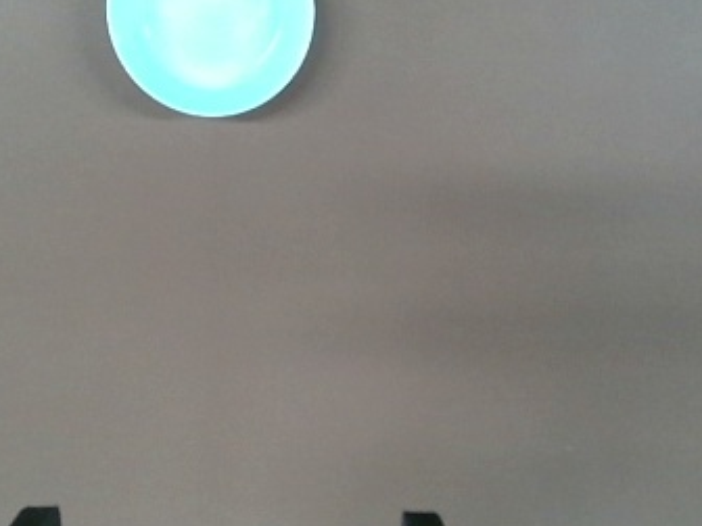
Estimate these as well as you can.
### How far from the camera would you say the spot at pixel (391, 11) is, in m? No need to be exact.
Approx. 0.52 m.

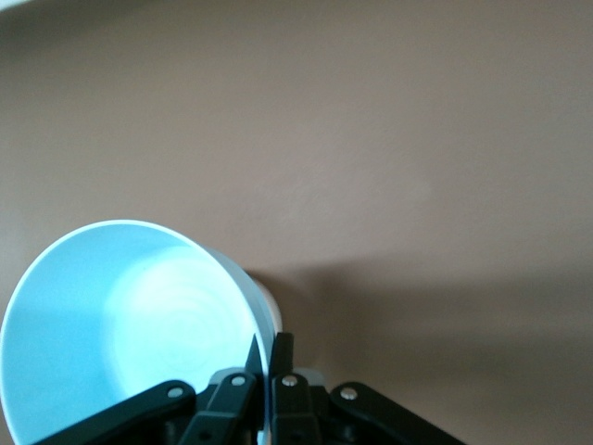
### How far from the camera would you say the spot at pixel (105, 357) is, in m? No need to be exact.
Approx. 0.17 m.

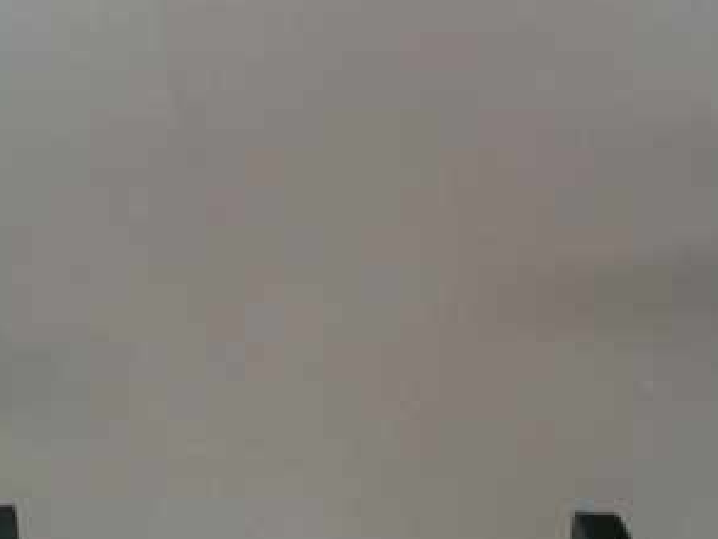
### How far from the camera would you say the spot at pixel (173, 435) is, in m? No need to be exact.
Approx. 0.62 m.

